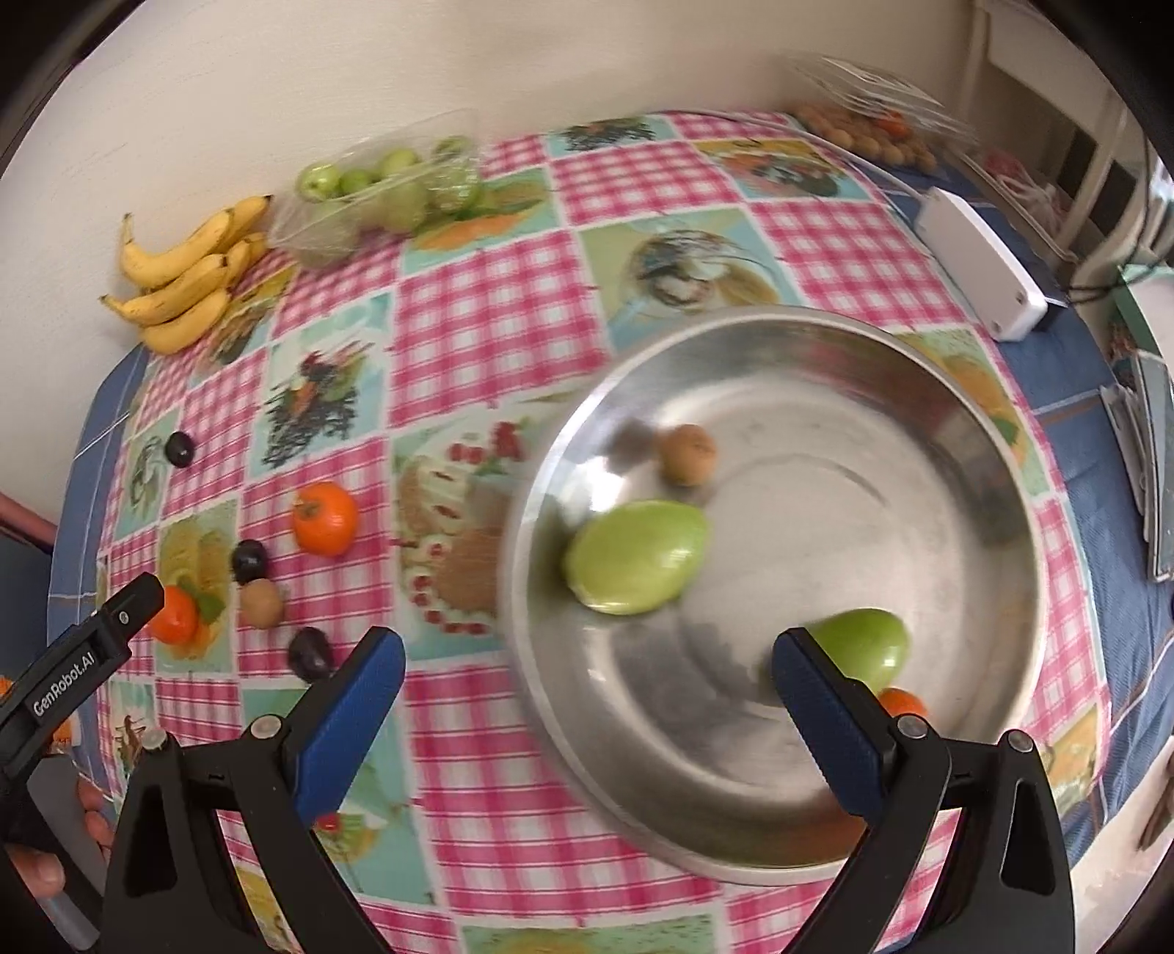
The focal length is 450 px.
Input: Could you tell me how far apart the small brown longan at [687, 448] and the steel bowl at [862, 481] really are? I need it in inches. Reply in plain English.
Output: The distance separating the small brown longan at [687, 448] and the steel bowl at [862, 481] is roughly 3.4 inches.
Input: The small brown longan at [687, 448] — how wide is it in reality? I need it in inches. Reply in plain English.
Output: For the small brown longan at [687, 448], the width is 0.9 inches.
